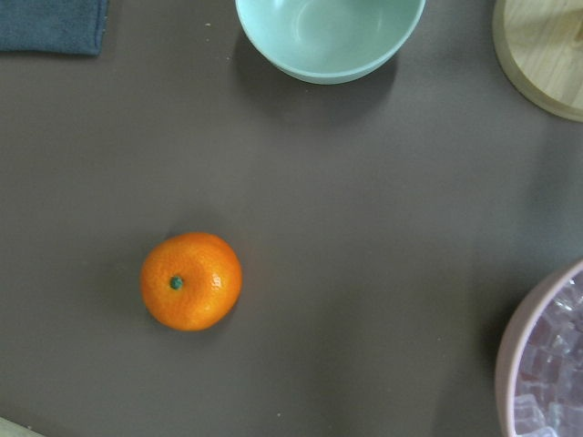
the orange_width (m):
0.071
the orange depth estimate (m):
0.289
